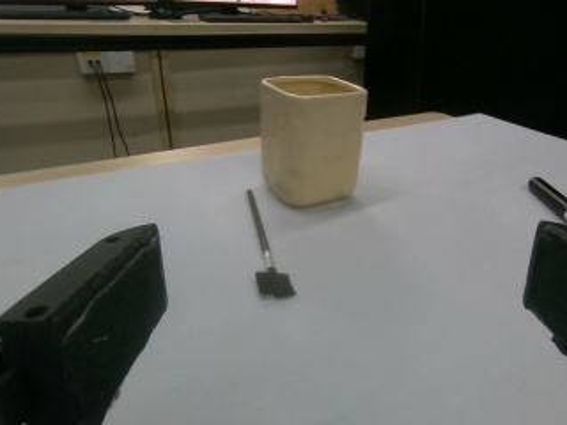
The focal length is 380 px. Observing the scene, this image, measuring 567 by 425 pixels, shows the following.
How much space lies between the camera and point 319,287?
0.892 feet

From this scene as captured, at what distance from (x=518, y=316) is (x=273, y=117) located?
247mm

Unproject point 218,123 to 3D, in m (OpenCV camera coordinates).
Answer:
(-0.268, -0.375, 1.624)

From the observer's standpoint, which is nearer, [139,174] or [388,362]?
[388,362]

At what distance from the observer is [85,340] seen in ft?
0.208

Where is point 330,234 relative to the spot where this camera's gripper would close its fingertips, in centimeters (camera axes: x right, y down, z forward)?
(2.4, 1.3, 22.0)

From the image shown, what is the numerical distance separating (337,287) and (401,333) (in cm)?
5.5

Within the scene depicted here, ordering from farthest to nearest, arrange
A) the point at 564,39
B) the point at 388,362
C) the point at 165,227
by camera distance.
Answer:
the point at 564,39 > the point at 165,227 > the point at 388,362

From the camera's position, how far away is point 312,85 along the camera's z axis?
0.392 m

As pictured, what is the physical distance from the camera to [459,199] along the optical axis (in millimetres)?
395

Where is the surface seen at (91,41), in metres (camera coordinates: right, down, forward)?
(-0.469, -0.419, 0.958)

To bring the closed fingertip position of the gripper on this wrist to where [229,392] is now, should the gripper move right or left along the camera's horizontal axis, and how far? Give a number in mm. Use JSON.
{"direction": "left", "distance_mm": 45}

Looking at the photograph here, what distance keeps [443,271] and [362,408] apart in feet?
0.455

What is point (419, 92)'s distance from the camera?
1.519 meters

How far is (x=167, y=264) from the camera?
0.294m

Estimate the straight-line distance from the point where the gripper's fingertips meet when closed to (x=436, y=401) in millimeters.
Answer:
139

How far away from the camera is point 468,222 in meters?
0.354

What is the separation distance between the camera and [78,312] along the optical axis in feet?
0.206

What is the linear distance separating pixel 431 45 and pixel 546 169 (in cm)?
110.0

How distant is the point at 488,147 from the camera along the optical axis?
53.6 centimetres

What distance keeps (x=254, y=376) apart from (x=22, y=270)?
0.196 metres

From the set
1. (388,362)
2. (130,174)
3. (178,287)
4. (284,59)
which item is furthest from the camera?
(284,59)

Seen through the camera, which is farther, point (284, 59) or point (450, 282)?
point (284, 59)

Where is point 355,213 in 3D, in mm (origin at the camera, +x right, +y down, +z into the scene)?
(69, 1, 365)

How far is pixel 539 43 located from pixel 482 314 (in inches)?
42.61

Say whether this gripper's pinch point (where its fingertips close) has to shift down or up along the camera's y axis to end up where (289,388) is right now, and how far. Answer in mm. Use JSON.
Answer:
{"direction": "down", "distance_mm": 87}
